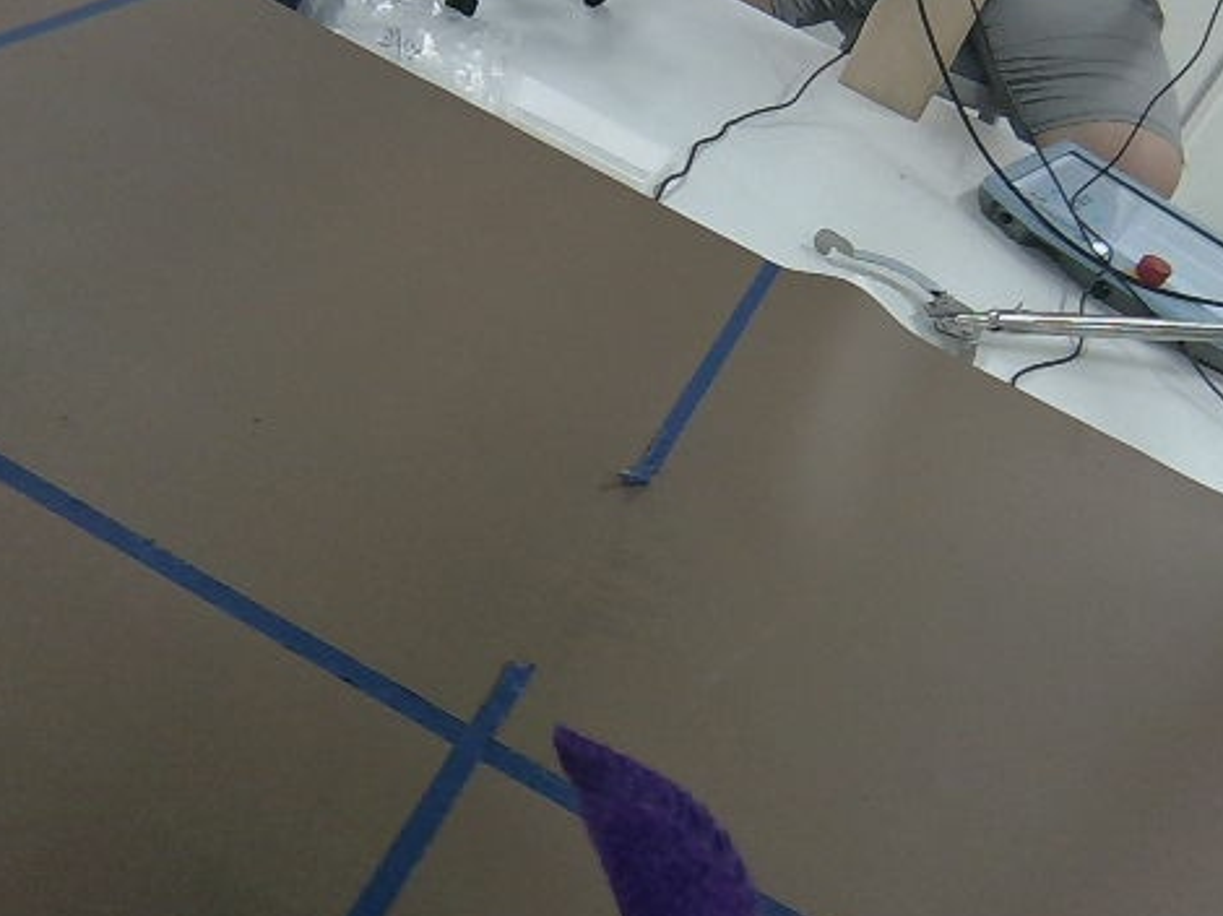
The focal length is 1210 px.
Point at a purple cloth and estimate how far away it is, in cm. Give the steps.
Location: (688, 896)
Endpoints: (617, 905), (741, 859)
Span in the image = √((741 − 617)² + (905 − 859)²) = 132 px
Physical span ≈ 1.9 cm
Distance = focal length × physical span ÷ span in the image = 1210 × 1.9 ÷ 132 = 17.4 cm
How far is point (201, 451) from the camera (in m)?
0.473
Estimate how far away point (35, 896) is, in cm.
33.7
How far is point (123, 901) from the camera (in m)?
0.343
